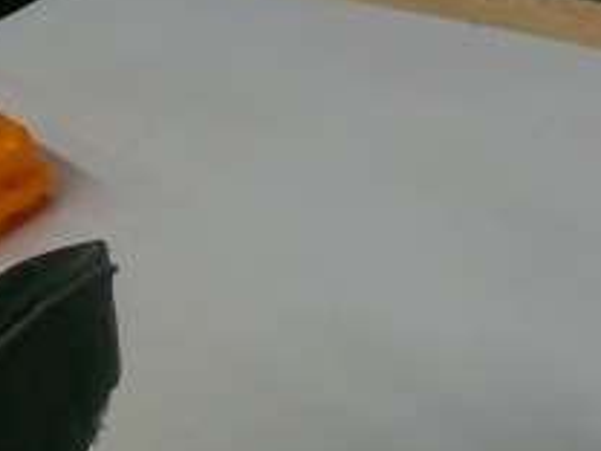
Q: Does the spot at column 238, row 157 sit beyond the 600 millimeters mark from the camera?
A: No.
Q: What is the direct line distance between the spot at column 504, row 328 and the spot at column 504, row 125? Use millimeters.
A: 134 millimeters.
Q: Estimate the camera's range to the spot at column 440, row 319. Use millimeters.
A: 249 millimeters.
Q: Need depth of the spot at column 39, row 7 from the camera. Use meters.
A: 0.592 meters.
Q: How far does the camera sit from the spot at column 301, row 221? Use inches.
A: 12.2 inches.
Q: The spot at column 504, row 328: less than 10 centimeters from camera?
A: No.
